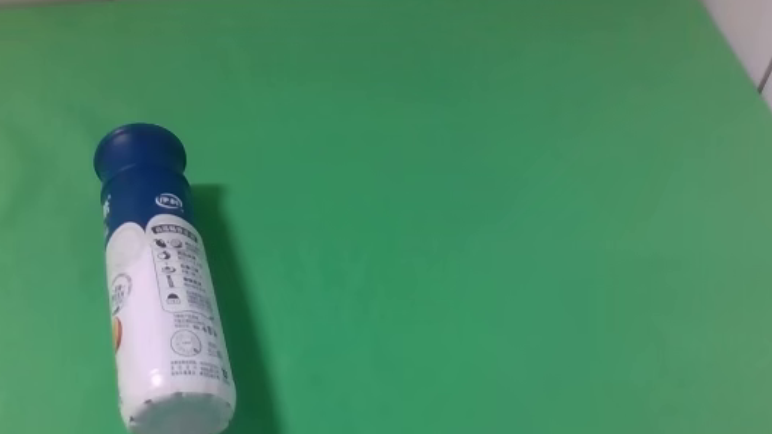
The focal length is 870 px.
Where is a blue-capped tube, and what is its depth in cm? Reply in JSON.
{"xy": [162, 319], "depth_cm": 38.4}
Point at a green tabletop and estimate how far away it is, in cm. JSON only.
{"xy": [500, 252], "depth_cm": 48.3}
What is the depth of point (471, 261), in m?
0.479
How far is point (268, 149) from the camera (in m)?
0.530
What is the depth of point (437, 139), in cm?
53.7
